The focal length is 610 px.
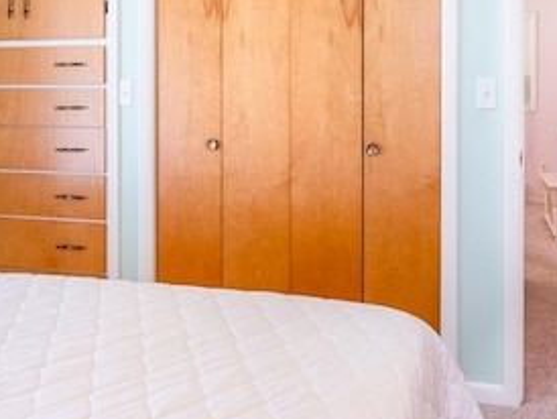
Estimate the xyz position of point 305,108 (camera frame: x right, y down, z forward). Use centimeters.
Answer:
(11, -43, 253)

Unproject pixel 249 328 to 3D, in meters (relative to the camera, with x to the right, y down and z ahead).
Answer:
(-0.07, 0.25, 1.42)

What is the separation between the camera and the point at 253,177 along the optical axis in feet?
8.67

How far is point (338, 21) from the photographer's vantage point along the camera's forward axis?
2430mm

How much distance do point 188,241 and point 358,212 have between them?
77 cm

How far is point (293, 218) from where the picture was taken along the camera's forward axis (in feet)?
8.61

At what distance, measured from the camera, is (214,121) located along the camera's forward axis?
265cm

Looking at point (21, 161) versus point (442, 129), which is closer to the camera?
point (442, 129)

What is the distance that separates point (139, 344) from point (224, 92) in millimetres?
1515

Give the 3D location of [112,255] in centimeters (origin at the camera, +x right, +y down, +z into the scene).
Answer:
(-74, 19, 283)

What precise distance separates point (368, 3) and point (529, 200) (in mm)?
5072

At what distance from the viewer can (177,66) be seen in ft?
8.70

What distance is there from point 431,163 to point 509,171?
290mm

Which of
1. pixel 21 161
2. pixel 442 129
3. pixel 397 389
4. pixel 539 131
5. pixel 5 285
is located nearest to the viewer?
pixel 397 389

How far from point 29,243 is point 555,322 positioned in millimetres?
2698

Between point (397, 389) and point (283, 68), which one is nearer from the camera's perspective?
point (397, 389)

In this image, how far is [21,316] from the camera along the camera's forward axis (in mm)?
1489

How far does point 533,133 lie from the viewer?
6.56 metres

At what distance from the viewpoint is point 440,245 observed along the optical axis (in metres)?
2.47

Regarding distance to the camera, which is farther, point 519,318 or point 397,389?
point 519,318

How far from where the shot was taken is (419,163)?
8.03ft

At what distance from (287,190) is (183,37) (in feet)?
2.65

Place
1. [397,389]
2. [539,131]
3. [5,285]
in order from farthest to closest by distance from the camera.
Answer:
1. [539,131]
2. [5,285]
3. [397,389]
